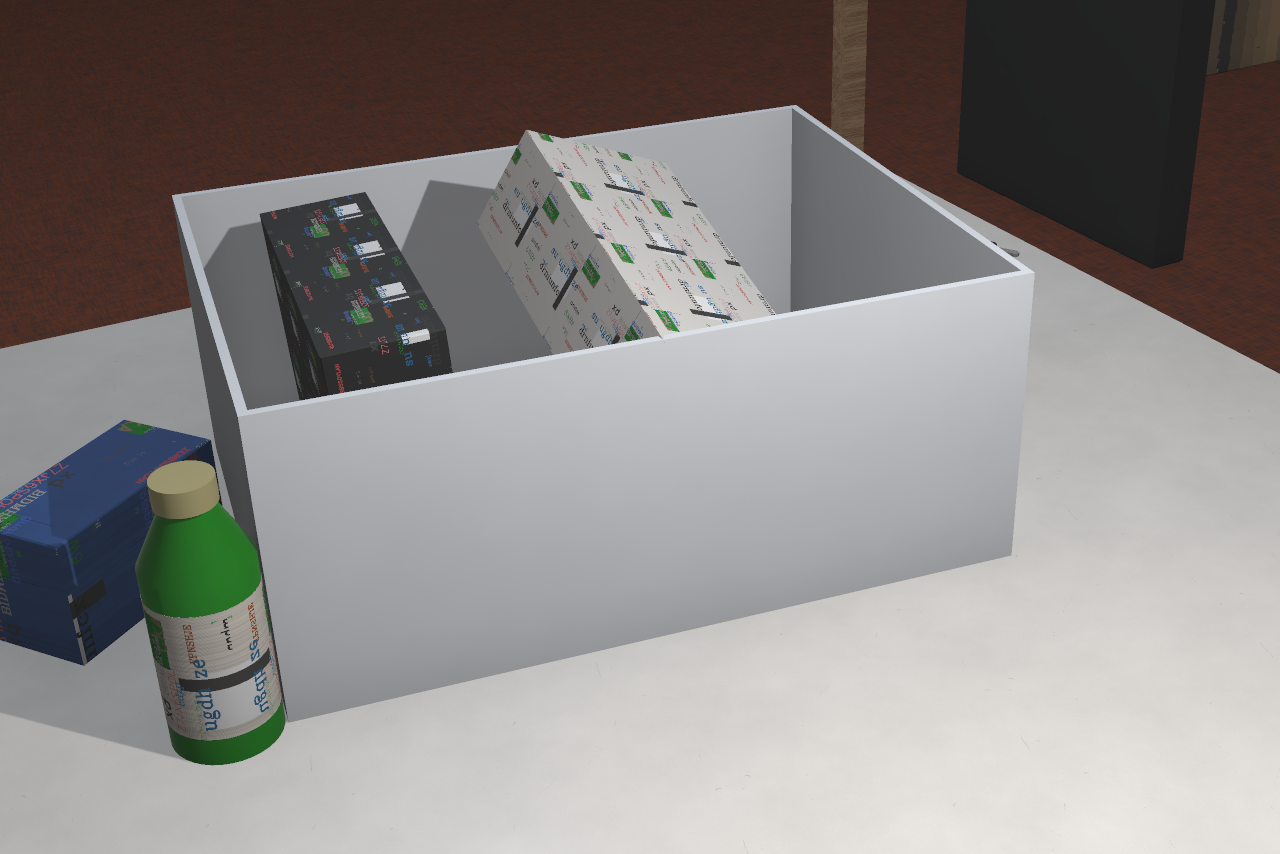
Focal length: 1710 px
**Question:** how far the box at x=84, y=541 from the bottle at x=207, y=621
**Answer:** About 13 cm

**Question:** Range to the box at x=84, y=541?
**Answer:** About 87 cm

**Question:** From the spot at pixel x=769, y=31, how far is the spot at pixel x=1033, y=424?
**Answer:** About 350 cm

**Question:** From the camera, how far is the spot at pixel x=1033, y=424?
**Answer:** About 108 cm

**Question:** Give the depth of the bottle at x=207, y=621 relative to the camera.
**Answer:** About 77 cm

**Question:** Tell me the distance between the camera and the spot at pixel x=606, y=491.
**Answer:** About 84 cm

